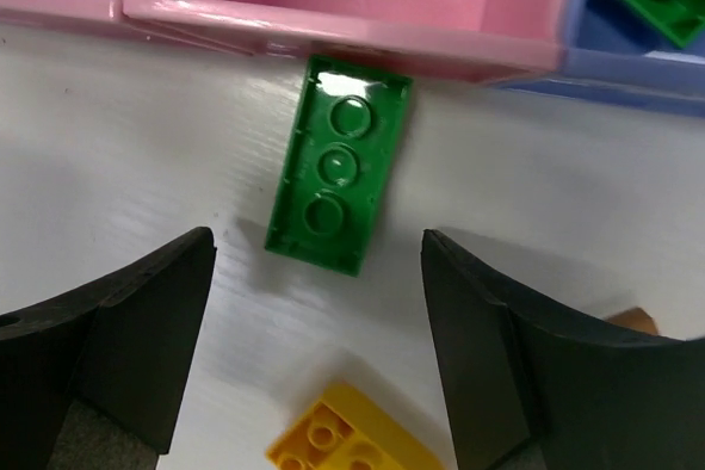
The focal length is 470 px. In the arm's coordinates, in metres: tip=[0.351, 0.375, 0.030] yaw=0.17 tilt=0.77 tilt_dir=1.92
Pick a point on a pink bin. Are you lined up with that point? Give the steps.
Pink bin: at (347, 23)
Spot straight below the gripper: (317, 238)
Error right in the picture ≈ 0.019 m
Error up in the picture ≈ 0.054 m
Picture right, in the arm's axes = (cos(yaw), sin(yaw)) = (cos(0.17), sin(0.17)) = (0.986, 0.169)
Picture up, in the arm's axes = (-sin(yaw), cos(yaw)) = (-0.169, 0.986)
Move = error right · picture right + error up · picture up = 0.019 · (0.986, 0.169) + 0.054 · (-0.169, 0.986) = (0.010, 0.056) m
New position = tip + move = (0.351, 0.375) + (0.010, 0.056) = (0.361, 0.431) m
Distance to move = √(0.010² + 0.056²) = 0.057 m
Lined up (within 0.02 m)? 0.057 ≥ 0.02, so no
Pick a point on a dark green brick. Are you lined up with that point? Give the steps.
Dark green brick: at (335, 180)
Spot straight below the gripper: (317, 238)
Error right in the picture ≈ 0.005 m
Error up in the picture ≈ 0.018 m
Picture right, in the arm's axes = (cos(yaw), sin(yaw)) = (cos(0.17), sin(0.17)) = (0.986, 0.169)
Picture up, in the arm's axes = (-sin(yaw), cos(yaw)) = (-0.169, 0.986)
Move = error right · picture right + error up · picture up = 0.005 · (0.986, 0.169) + 0.018 · (-0.169, 0.986) = (0.002, 0.019) m
New position = tip + move = (0.351, 0.375) + (0.002, 0.019) = (0.353, 0.394) m
Distance to move = √(0.002² + 0.019²) = 0.019 m
Lined up (within 0.02 m)? 0.019 < 0.02, so yes
